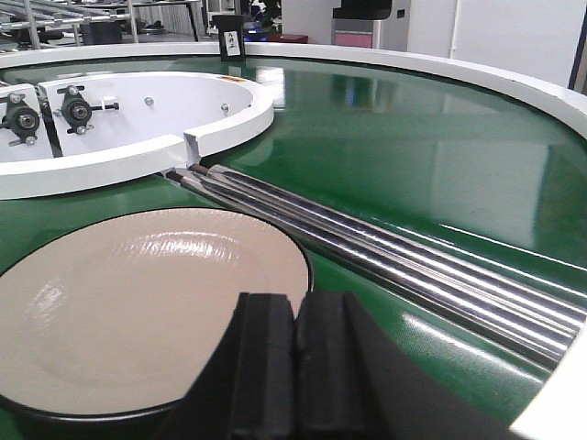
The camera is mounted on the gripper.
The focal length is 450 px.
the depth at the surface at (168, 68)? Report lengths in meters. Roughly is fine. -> It's roughly 1.34 m from the lens.
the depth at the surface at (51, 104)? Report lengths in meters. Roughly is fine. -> It's roughly 0.97 m from the lens.
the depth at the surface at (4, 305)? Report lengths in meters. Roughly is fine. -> It's roughly 0.30 m from the lens.
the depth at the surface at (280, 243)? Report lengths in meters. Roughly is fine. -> It's roughly 0.36 m from the lens.
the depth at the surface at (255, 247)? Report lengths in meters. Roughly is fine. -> It's roughly 0.37 m from the lens.
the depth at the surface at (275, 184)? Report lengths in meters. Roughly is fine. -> It's roughly 0.59 m from the lens.
